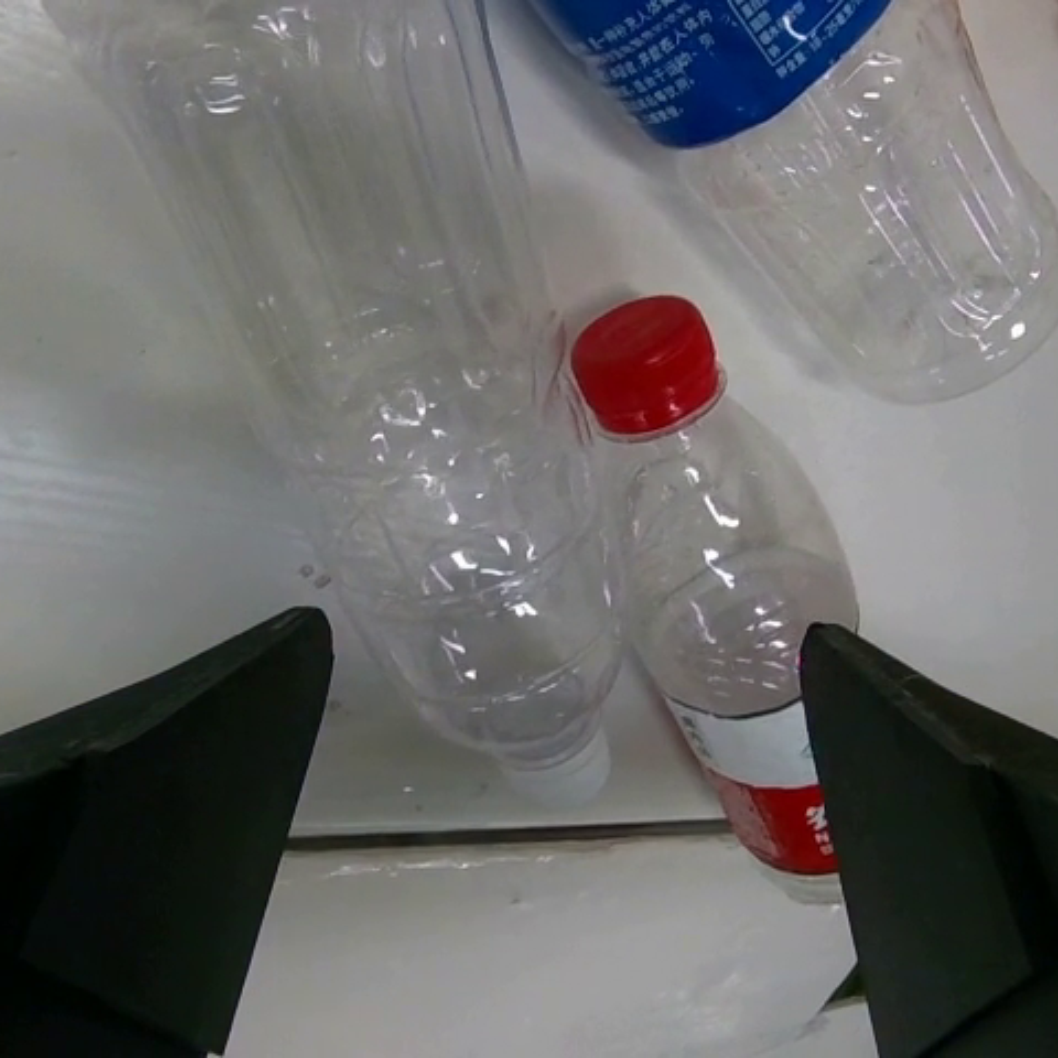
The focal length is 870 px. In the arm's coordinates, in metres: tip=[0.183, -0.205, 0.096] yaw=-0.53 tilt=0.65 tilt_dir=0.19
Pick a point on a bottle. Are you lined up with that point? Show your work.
Bottle: at (735, 563)
Going straight down, the gripper lands at: (406, 471)
Gap right in the image ≈ 0.071 m
Gap up in the image ≈ -0.024 m
Image right, in the arm's axes = (cos(yaw), sin(yaw)) = (cos(-0.53), sin(-0.53)) = (0.863, -0.506)
Image up, in the arm's axes = (-sin(yaw), cos(yaw)) = (0.506, 0.863)
Move = gap right * image right + gap up * image up = 0.071 * (0.863, -0.506) + (-0.024) * (0.506, 0.863) = (0.049, -0.057) m
Target = tip + move = (0.183, -0.205) + (0.049, -0.057) = (0.232, -0.262) m
Distance to move = sqrt(0.049^2 + (-0.057)^2) = 0.075 m
Lined up (within 0.02 m)? 0.075 >= 0.02, so no
